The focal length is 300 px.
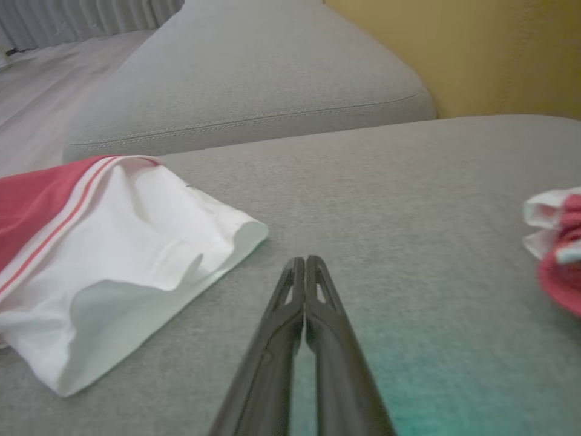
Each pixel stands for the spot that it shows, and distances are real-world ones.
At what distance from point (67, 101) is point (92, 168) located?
1850 mm

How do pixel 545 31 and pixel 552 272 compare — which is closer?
pixel 552 272

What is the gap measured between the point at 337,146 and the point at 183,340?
18.3cm

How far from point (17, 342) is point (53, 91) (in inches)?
87.79

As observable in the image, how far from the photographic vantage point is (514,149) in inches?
8.58

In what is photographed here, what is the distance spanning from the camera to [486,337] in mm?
108

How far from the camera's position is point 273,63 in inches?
18.48

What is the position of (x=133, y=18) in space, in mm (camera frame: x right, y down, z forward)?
(-1447, -1839, 2898)

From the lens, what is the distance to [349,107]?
1.335ft

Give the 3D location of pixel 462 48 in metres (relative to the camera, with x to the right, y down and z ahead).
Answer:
(0.230, -0.226, 0.402)

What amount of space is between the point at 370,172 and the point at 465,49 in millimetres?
323

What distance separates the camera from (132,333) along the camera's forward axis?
0.397ft

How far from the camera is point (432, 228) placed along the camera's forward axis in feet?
0.51

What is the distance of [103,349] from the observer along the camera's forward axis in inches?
4.61

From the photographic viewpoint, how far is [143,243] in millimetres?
143

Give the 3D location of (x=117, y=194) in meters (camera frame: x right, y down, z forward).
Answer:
(-0.098, -0.013, 0.174)

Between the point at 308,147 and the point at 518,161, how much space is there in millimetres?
152

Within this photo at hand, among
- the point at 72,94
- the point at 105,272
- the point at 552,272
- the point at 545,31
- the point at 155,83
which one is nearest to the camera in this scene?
the point at 552,272

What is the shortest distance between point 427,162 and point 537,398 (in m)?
0.15

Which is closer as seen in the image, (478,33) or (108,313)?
(108,313)

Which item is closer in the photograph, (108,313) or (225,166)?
(108,313)

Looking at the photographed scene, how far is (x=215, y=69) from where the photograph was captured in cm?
47.2

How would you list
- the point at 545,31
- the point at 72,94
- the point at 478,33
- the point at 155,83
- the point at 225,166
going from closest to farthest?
the point at 225,166
the point at 545,31
the point at 478,33
the point at 155,83
the point at 72,94
